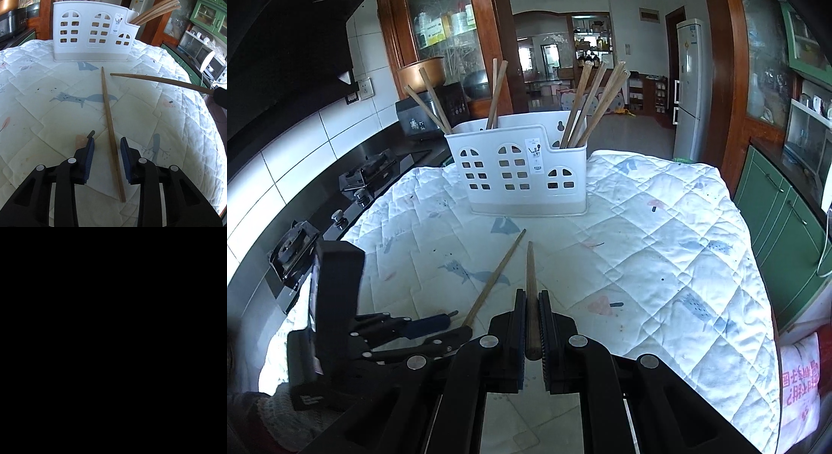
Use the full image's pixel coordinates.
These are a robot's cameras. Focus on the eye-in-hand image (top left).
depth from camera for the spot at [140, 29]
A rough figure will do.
I'd estimate 141 centimetres.
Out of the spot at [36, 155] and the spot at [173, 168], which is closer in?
Going with the spot at [173, 168].
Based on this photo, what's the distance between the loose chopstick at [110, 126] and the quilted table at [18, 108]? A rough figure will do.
Best guess: 15 centimetres.
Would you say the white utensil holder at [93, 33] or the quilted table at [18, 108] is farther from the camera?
The white utensil holder is deeper.
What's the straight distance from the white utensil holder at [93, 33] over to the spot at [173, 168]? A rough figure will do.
About 25 centimetres.
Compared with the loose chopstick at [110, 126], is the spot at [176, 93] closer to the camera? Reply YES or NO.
NO
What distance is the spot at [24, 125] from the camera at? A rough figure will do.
Approximately 11 centimetres.
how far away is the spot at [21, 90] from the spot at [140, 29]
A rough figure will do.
199 centimetres
